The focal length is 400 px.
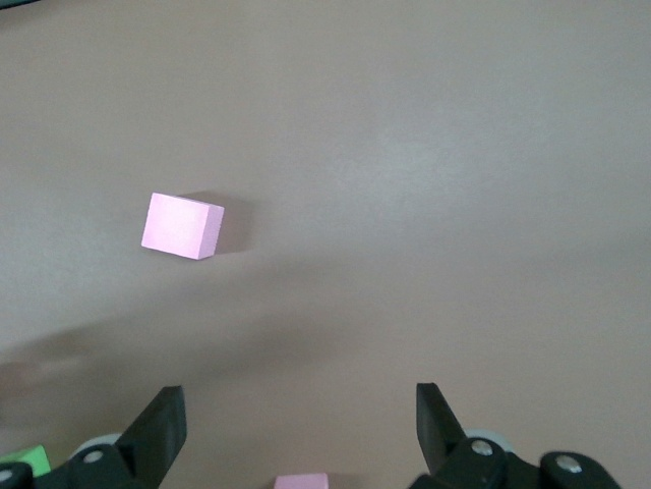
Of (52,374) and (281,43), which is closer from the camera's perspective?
(281,43)

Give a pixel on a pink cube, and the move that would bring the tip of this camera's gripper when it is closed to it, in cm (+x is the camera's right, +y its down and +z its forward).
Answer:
[184, 225], offset (-14.0, -8.1, 24.9)

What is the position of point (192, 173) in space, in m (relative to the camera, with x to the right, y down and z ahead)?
(-0.162, -0.087, 0.471)

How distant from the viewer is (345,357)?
18.90 inches

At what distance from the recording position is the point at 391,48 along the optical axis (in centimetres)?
45.6

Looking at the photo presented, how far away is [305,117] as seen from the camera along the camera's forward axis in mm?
464

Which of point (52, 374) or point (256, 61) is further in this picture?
point (52, 374)

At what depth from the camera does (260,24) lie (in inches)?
18.05

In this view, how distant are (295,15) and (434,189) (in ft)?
0.86

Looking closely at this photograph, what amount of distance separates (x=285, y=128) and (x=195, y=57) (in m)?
0.14

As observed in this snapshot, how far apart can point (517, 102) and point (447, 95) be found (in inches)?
3.23

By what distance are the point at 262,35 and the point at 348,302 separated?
0.33 metres

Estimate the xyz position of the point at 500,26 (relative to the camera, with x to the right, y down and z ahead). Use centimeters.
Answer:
(20.0, -25.3, 45.1)

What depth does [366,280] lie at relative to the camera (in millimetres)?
474

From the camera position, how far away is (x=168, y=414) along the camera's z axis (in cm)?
13.3

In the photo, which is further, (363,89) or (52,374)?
(52,374)

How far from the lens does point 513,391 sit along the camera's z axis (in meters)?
0.48

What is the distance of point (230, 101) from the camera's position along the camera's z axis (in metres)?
0.47
